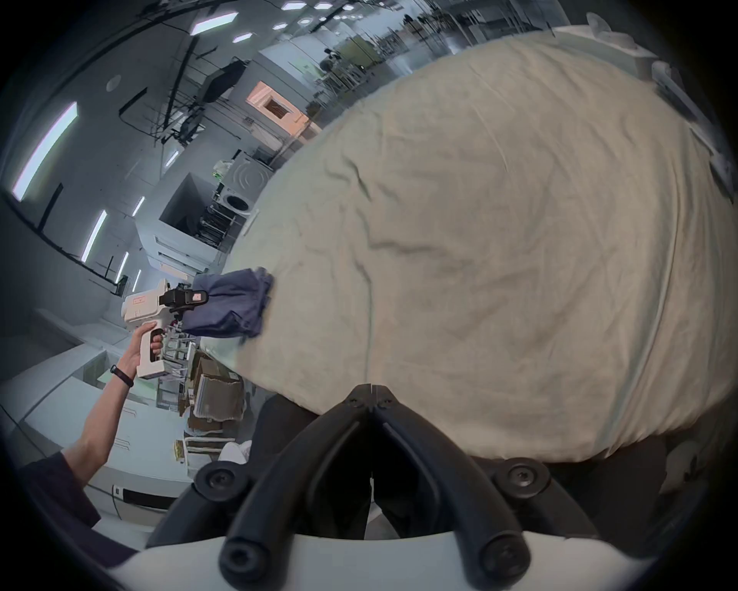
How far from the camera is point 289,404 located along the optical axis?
27.5 centimetres

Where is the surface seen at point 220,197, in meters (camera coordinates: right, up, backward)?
(-1.942, 1.288, -2.244)

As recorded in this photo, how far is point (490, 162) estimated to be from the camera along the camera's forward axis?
0.21 metres

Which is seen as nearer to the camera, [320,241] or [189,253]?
[320,241]

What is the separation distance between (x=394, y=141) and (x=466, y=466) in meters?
0.48

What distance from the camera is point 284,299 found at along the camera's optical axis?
39.2 cm

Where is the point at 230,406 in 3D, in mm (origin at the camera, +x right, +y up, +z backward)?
(-1120, -893, -1393)

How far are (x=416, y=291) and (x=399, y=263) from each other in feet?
0.14

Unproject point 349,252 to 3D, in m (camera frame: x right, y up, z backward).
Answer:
(-0.028, 0.062, -0.307)

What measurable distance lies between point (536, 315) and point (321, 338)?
0.796ft

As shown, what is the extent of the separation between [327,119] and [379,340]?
16.582 ft

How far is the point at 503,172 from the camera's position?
190 millimetres

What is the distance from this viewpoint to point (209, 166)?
4.70 m

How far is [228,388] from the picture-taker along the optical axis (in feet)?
4.50

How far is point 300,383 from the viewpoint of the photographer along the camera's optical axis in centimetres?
27.7

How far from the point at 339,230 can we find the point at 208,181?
7.29 metres

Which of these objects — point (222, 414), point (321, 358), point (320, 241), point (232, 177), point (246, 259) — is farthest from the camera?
point (232, 177)

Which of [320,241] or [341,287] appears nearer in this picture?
[341,287]

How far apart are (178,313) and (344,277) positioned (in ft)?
1.49

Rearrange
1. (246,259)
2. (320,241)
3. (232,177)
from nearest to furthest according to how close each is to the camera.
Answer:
(320,241), (246,259), (232,177)

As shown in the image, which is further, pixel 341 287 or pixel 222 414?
pixel 222 414

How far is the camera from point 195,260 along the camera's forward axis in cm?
514.0

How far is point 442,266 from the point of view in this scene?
20.3cm
